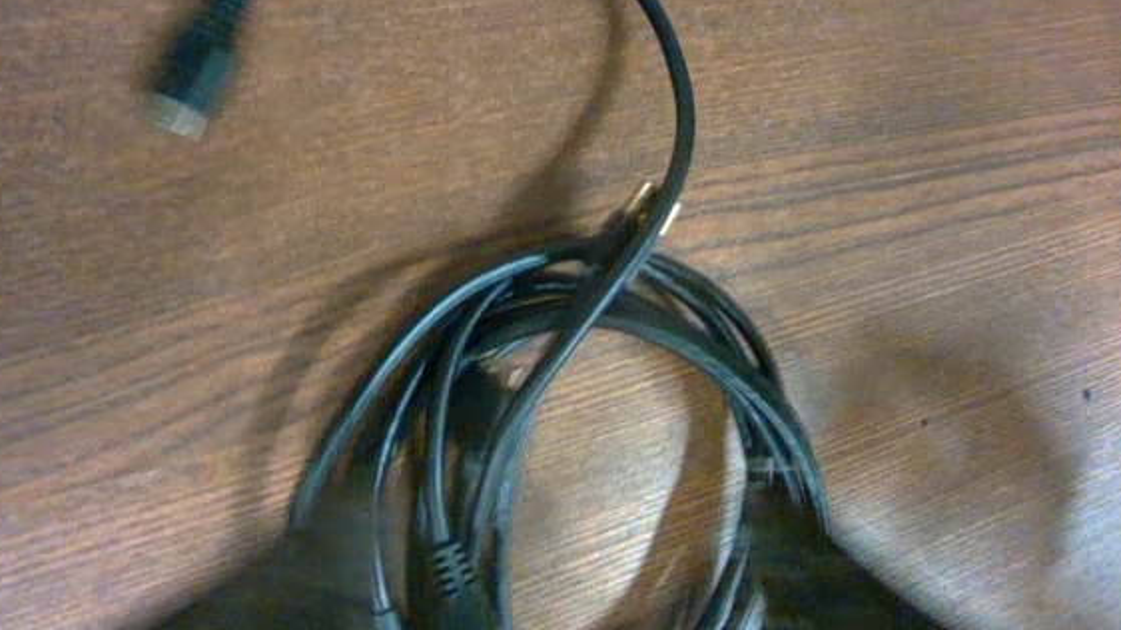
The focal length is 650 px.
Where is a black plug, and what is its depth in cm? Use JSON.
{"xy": [188, 84], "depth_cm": 17.7}
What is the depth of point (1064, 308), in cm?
26.4
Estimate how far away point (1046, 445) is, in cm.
25.5
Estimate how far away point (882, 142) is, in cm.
24.5
